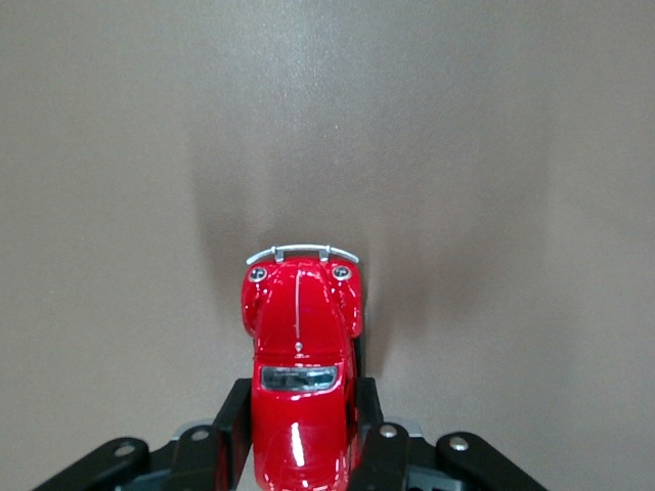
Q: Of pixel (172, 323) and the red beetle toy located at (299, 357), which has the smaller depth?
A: The red beetle toy located at (299, 357) is closest.
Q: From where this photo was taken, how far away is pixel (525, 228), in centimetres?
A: About 14.8cm.
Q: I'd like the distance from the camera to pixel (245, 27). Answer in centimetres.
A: I'd estimate 14.2cm.
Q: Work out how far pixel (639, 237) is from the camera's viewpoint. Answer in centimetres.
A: It's about 14.5cm away.
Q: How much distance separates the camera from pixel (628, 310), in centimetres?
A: Maybe 15.0cm.
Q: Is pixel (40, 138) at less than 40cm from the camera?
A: Yes
